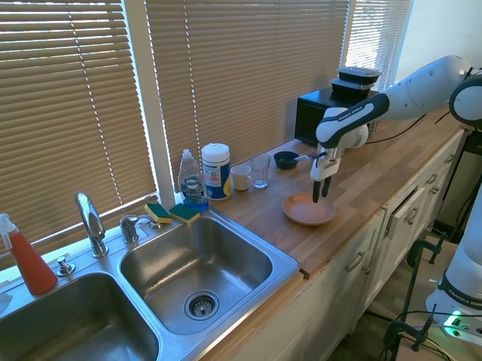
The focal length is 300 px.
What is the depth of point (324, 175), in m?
1.09
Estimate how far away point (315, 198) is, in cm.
111.8
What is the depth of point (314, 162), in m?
1.05
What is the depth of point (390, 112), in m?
0.80
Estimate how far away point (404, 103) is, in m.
0.77
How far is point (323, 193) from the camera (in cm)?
119.3
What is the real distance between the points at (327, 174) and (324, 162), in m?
0.08
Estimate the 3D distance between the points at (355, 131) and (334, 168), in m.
0.23
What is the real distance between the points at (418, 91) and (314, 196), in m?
0.50
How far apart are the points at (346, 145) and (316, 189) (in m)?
0.21
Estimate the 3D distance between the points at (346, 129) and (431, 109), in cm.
21.1
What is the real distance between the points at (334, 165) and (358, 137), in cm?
20.0
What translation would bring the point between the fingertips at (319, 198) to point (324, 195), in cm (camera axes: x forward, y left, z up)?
2.9, -2.5, 1.3
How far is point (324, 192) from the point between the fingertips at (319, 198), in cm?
4.4
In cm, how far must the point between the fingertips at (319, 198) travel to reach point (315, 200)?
4.8
